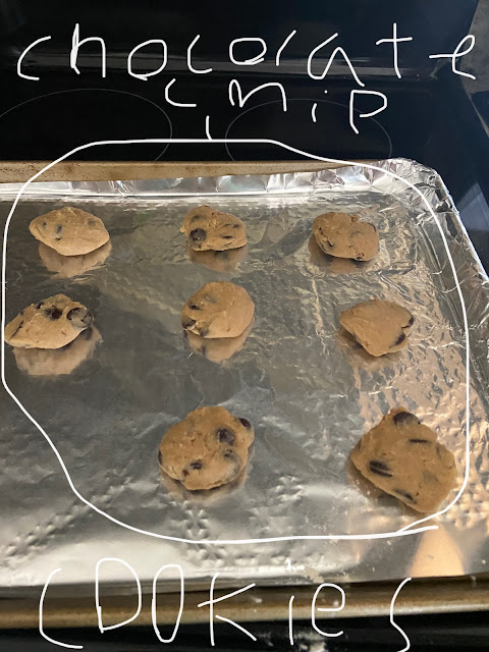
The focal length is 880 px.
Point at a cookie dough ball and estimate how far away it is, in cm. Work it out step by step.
Position in the image: (406, 460)
Edge pixels: (370, 430), (446, 495)
Size in pixels = √((446 - 370)² + (495 - 430)²) = 100 px
Real size ≈ 4.5 cm
Distance from the camera = focal length × real size / size in pixels = 880 × 4.5 / 100 = 39.6 cm
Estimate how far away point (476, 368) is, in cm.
44.4
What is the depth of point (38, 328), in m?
0.432
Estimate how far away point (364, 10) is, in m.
0.566
